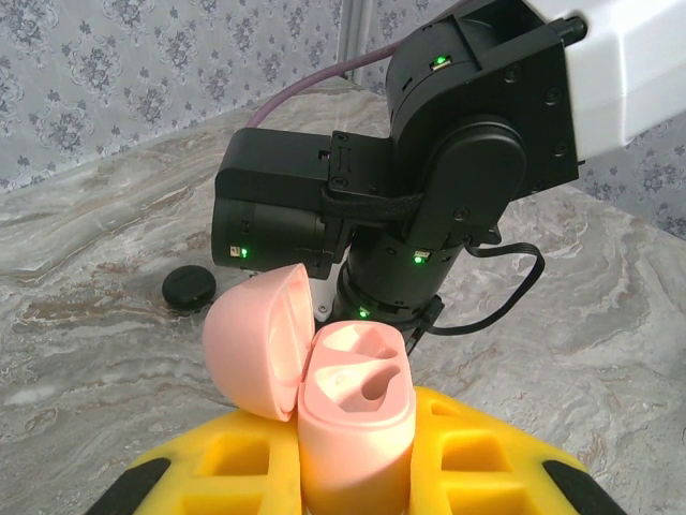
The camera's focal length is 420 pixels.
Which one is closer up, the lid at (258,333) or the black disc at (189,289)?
the lid
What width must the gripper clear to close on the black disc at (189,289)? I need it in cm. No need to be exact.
5 centimeters
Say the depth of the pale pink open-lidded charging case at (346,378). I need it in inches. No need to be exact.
3 inches
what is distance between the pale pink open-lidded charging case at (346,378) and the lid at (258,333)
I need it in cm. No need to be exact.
2 centimeters
